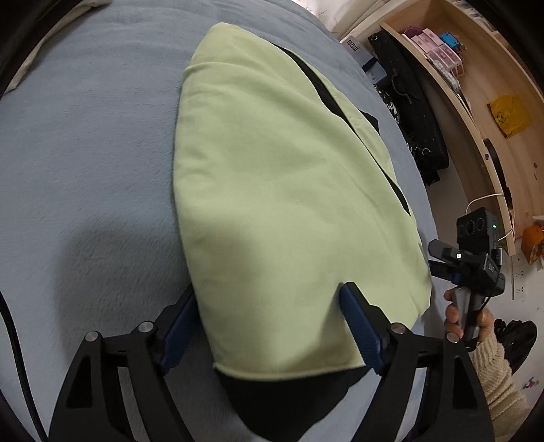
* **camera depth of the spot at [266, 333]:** 3 in
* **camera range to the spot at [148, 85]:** 4 in
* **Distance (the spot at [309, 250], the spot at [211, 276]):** 2 in
